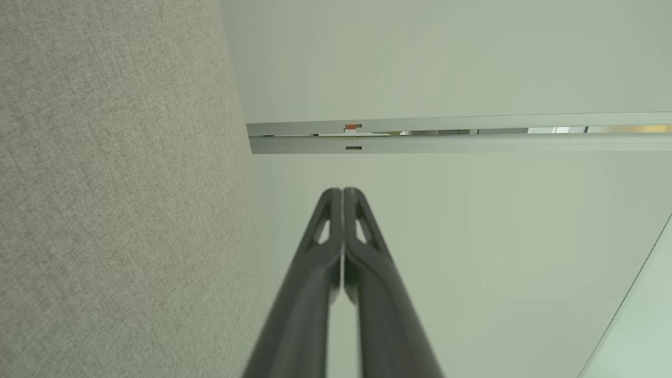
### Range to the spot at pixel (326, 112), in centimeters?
71.7 centimeters

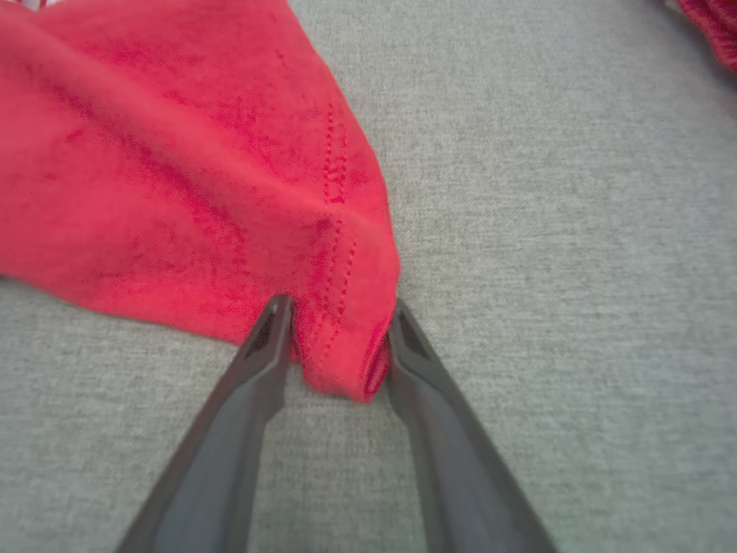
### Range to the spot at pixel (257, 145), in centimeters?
10.9 centimeters

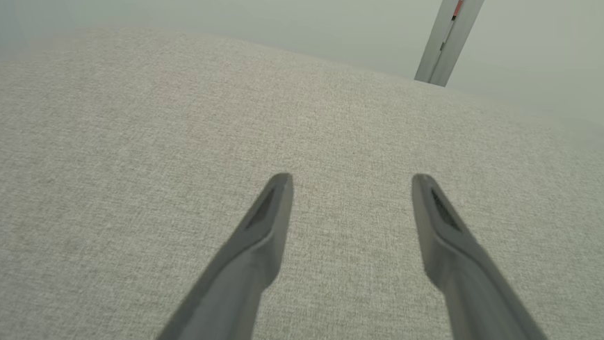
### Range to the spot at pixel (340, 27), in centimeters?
67.8 centimeters

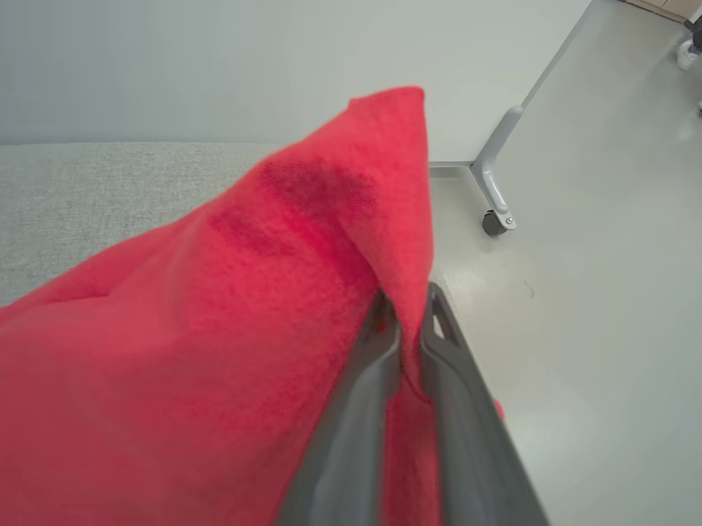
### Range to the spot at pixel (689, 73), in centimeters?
182.7 centimeters

